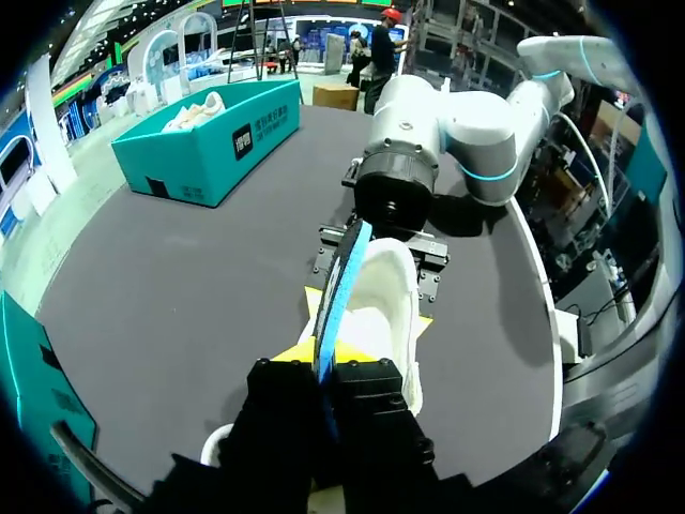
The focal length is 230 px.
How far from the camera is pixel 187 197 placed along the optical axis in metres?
0.326

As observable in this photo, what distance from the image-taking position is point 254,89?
464mm

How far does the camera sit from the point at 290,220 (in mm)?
327

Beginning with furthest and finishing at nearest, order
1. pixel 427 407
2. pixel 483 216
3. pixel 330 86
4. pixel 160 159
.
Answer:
pixel 330 86
pixel 483 216
pixel 160 159
pixel 427 407

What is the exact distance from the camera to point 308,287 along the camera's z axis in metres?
0.210

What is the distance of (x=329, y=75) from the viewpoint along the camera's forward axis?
4.659 m

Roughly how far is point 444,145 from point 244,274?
0.313m

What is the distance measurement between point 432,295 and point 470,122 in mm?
209

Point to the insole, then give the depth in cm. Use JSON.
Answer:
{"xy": [345, 284], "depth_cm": 9.4}

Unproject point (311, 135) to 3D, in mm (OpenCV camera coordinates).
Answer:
(-59, -311, 524)

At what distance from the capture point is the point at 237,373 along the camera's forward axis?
0.193 m

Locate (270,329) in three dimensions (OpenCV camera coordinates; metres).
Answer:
(-0.069, 0.078, 0.227)

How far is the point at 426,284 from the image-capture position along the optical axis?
19.9 centimetres

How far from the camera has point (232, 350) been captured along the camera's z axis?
0.678 ft

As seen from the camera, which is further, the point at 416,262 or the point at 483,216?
the point at 483,216

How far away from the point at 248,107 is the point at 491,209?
0.536 meters

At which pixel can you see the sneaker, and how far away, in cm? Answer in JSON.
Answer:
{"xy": [384, 299], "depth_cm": 16.2}

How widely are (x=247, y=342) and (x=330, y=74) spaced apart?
684.6 cm

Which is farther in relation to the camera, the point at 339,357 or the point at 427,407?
the point at 427,407
